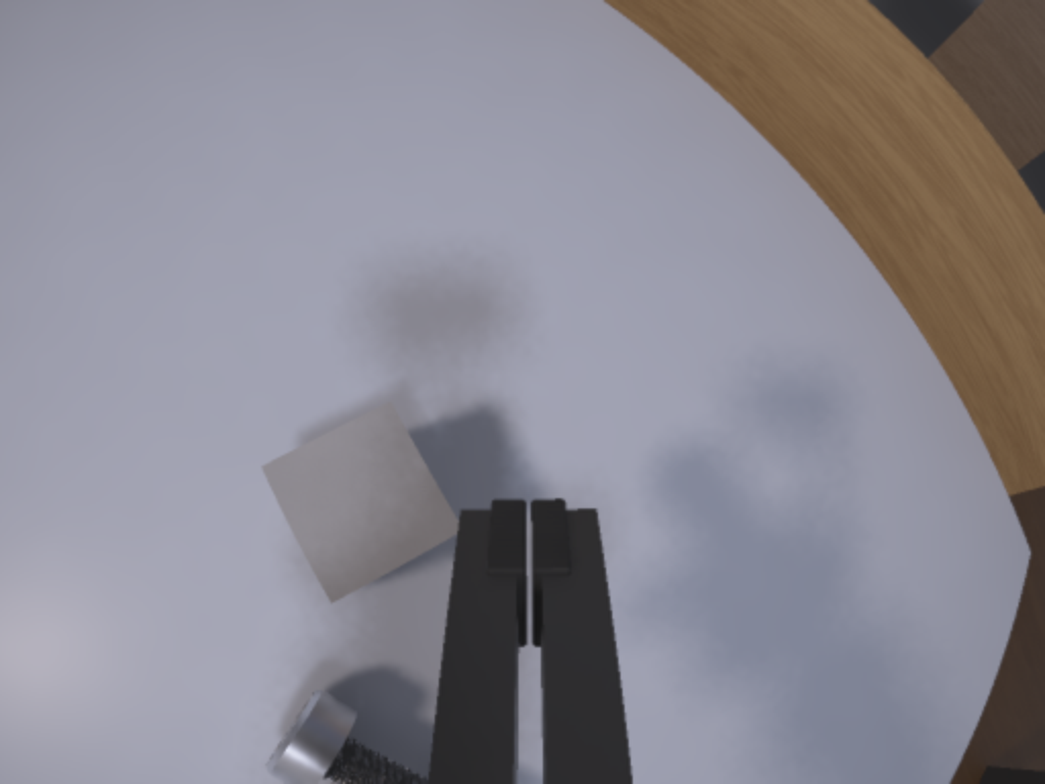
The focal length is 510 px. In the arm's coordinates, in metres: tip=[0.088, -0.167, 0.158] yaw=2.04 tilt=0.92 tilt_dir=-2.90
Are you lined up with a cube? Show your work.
Cube: at (360, 501)
Going straight down, the gripper lands at: (451, 553)
Gap right in the image ≈ -0.035 m
Gap up in the image ≈ 0.013 m
Image right, in the arm's axes = (cos(yaw), sin(yaw)) = (cos(2.04), sin(2.04)) = (-0.452, 0.892)
Image up, in the arm's axes = (-sin(yaw), cos(yaw)) = (-0.892, -0.452)
Move = gap right × image right + gap up × image up = -0.035 × (-0.452, 0.892) + 0.013 × (-0.892, -0.452) = (0.004, -0.037) m
New position = tip + move = (0.088, -0.167) + (0.004, -0.037) = (0.092, -0.204) m
Distance to move = √(0.004² + (-0.037)²) = 0.037 m
Lined up (within 0.02 m)? 0.037 ≥ 0.02, so no
